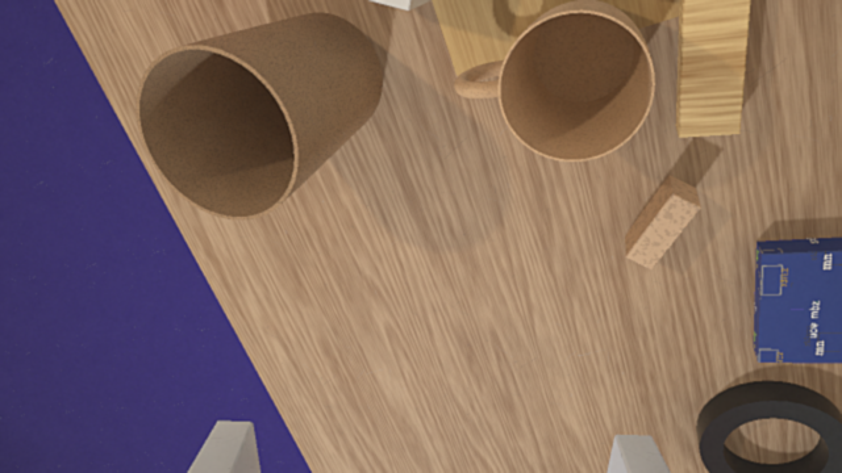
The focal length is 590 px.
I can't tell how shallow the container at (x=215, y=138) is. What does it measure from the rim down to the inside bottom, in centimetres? ~15.0 cm.
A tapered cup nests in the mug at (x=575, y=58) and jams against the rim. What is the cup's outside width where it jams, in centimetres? ~8.0 cm.
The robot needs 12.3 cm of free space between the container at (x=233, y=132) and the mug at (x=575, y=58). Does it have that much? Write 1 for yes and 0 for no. 0
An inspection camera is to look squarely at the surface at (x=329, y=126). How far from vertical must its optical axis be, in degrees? ~88 degrees.
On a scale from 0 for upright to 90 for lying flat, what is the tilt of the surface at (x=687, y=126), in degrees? ~89 degrees.
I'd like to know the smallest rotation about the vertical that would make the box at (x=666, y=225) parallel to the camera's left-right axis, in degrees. ~68 degrees.
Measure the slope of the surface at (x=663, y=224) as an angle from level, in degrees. ~0 degrees.
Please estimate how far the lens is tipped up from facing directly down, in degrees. ~33 degrees.
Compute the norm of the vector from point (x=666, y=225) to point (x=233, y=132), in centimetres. ~31.4 cm.
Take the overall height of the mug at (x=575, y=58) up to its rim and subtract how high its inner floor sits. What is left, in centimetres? ~9.6 cm.
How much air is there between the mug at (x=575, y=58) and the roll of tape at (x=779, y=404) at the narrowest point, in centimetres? ~26.7 cm.
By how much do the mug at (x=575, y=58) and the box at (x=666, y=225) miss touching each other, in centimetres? ~7.0 cm.
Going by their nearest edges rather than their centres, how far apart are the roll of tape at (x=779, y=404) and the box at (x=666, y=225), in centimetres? ~14.8 cm.
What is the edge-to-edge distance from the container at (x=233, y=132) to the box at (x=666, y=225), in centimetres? ~21.7 cm.
